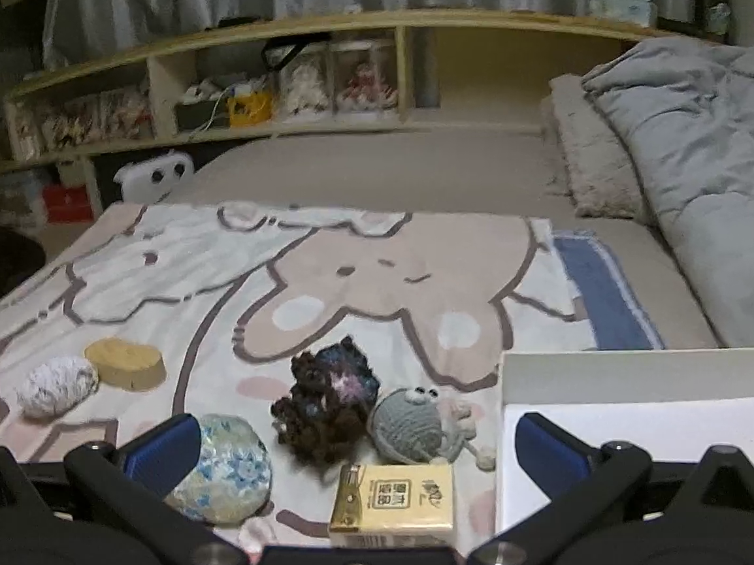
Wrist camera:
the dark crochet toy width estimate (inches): 2.2
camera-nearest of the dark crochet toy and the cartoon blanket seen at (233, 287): dark crochet toy
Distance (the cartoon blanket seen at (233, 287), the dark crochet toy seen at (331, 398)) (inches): 10.9
